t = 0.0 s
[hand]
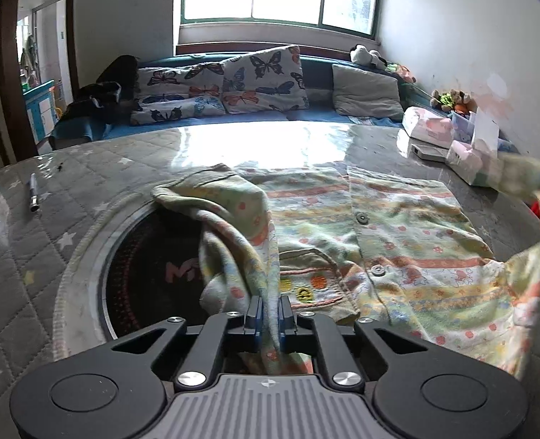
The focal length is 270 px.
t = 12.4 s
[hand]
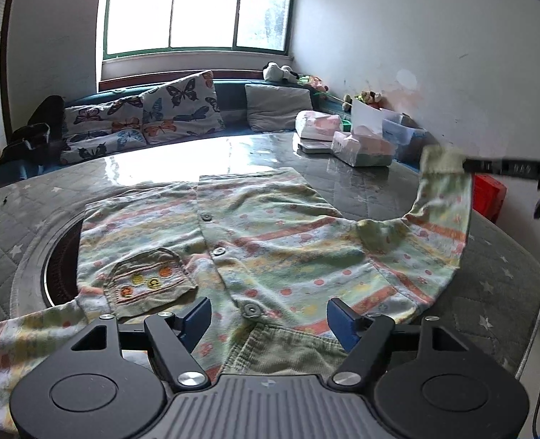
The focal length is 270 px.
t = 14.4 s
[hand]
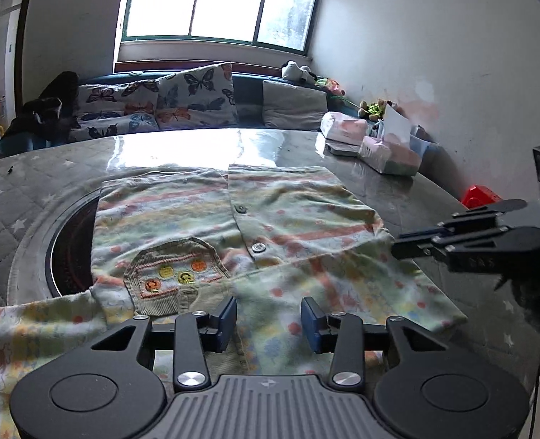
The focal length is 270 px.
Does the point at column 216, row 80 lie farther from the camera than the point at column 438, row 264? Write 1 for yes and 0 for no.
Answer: 1
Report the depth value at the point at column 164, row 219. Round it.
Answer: 11 inches.
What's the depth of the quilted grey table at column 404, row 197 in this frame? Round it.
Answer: 17 inches.
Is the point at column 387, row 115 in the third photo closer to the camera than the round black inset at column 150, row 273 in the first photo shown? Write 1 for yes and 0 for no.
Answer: 0
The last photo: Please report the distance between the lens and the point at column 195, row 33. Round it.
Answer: 86 inches.
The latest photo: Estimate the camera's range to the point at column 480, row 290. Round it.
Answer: 10 inches.
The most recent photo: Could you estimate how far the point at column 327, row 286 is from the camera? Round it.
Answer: 8 inches.
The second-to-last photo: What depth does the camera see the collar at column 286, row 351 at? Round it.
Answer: 7 inches.
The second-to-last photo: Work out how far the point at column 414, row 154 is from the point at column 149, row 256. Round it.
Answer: 76 inches.
